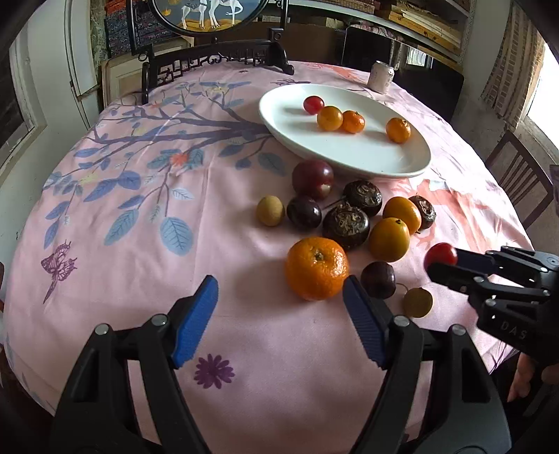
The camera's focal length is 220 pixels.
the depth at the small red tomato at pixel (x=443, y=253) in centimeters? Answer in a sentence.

From the viewpoint of this photo, the small red tomato at pixel (x=443, y=253) is 13.5 cm away.

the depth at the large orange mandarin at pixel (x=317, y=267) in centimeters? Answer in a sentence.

From the viewpoint of this photo, the large orange mandarin at pixel (x=317, y=267) is 13.0 cm away.

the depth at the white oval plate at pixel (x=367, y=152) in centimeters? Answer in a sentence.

From the viewpoint of this photo, the white oval plate at pixel (x=367, y=152) is 25.9 cm away.

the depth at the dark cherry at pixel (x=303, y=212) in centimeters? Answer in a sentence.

From the viewpoint of this photo, the dark cherry at pixel (x=303, y=212) is 17.1 cm away.

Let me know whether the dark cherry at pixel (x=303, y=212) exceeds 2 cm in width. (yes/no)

yes

